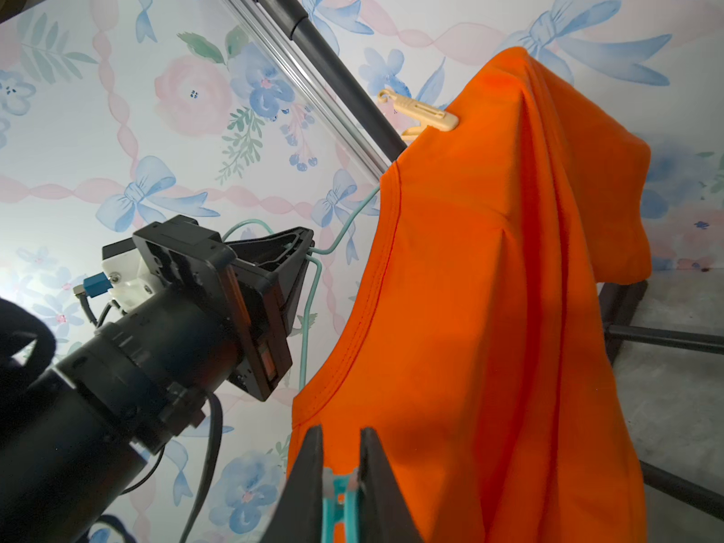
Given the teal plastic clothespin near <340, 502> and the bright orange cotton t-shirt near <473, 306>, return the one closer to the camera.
the teal plastic clothespin
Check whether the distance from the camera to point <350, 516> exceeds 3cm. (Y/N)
Y
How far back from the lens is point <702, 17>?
30.2cm
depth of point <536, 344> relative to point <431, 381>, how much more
2.8cm
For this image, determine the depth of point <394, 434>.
14.3cm
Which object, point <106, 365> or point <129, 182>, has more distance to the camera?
point <129, 182>
